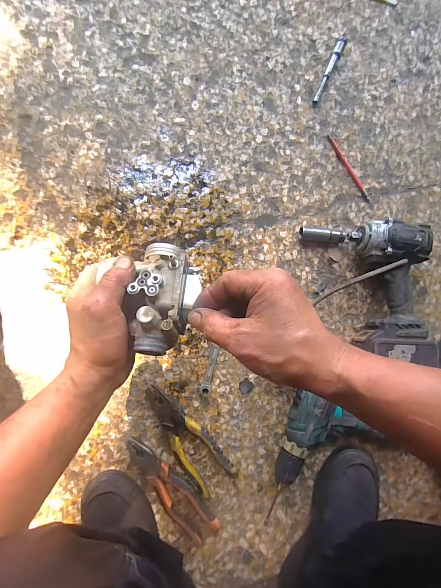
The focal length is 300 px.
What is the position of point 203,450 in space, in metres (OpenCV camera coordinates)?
(-0.028, 0.260, 0.496)

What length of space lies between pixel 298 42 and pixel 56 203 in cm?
53.6

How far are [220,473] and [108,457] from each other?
185 mm

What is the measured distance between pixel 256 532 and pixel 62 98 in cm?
80.1

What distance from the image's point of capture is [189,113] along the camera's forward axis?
539mm

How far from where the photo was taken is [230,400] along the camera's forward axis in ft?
1.660

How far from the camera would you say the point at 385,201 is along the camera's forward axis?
556 mm

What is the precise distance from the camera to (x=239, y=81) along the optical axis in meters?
0.551

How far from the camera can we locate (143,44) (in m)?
0.540

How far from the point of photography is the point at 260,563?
0.483 metres

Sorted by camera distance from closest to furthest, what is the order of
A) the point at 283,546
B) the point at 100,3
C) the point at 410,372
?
the point at 410,372 → the point at 283,546 → the point at 100,3

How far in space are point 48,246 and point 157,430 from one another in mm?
355

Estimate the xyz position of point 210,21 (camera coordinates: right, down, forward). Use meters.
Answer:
(-0.018, -0.502, 0.553)

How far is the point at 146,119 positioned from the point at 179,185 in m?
0.133

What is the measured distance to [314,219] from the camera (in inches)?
21.41

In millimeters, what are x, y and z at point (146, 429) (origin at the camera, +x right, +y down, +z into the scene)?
(-122, 221, 491)

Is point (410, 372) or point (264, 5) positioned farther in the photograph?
point (264, 5)

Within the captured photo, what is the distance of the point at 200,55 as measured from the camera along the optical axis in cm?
54.8

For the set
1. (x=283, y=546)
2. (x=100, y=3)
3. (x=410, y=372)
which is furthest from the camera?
(x=100, y=3)

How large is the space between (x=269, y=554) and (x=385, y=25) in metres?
0.976

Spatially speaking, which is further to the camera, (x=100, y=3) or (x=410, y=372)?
(x=100, y=3)

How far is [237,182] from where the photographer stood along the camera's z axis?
53.8cm

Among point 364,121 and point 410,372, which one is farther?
point 364,121
